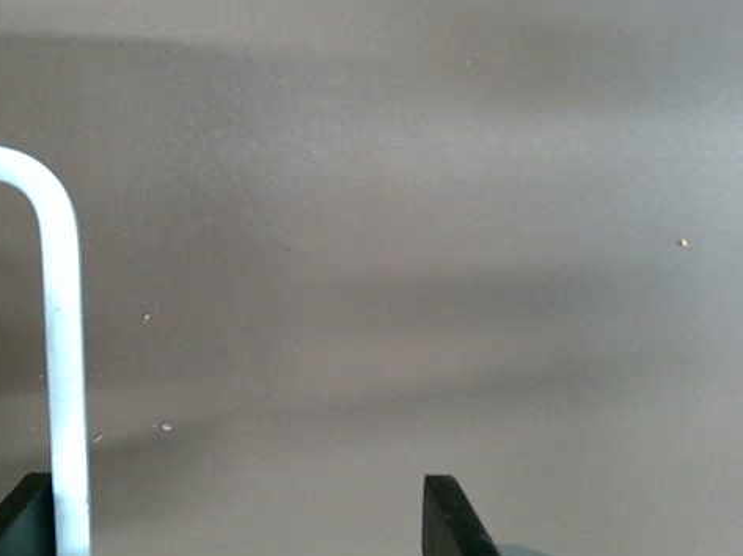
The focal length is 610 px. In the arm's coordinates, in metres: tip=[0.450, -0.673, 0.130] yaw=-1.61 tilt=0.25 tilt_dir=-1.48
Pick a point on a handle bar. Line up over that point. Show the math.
Handle bar: at (63, 369)
Spot straight below the gripper: (192, 392)
Error right in the image ≈ -0.042 m
Error up in the image ≈ 0.047 m
Image right, in the arm's axes = (cos(yaw), sin(yaw)) = (cos(-1.61), sin(-1.61)) = (-0.039, -0.999)
Image up, in the arm's axes = (-sin(yaw), cos(yaw)) = (0.999, -0.039)
Move = error right × image right + error up × image up = -0.042 × (-0.039, -0.999) + 0.047 × (0.999, -0.039) = (0.049, 0.040) m
Goal = tip + move = (0.450, -0.673) + (0.049, 0.040) = (0.499, -0.633) m
Distance to move = √(0.049² + 0.040²) = 0.063 m
Lined up already (within 0.02 m)? 0.063 ≥ 0.02, so no
